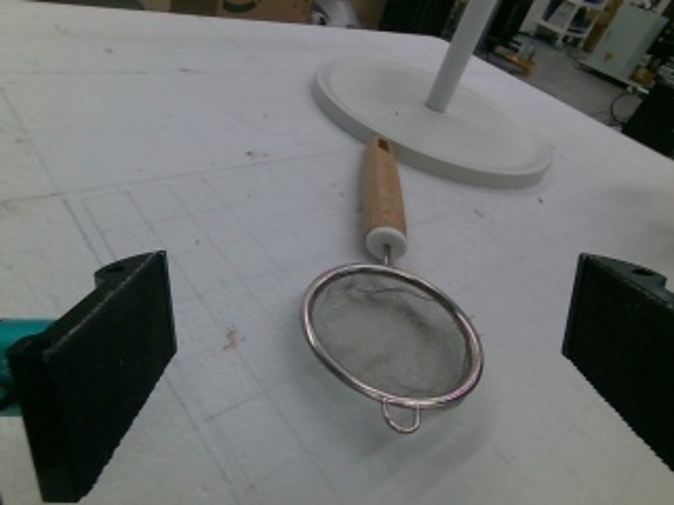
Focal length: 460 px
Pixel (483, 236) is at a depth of 268 millimetres.
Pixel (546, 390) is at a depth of 184 millimetres.
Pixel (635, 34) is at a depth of 3927 millimetres.
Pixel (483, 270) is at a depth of 241 millimetres.
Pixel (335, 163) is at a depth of 288 millimetres.
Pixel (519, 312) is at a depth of 220 millimetres.
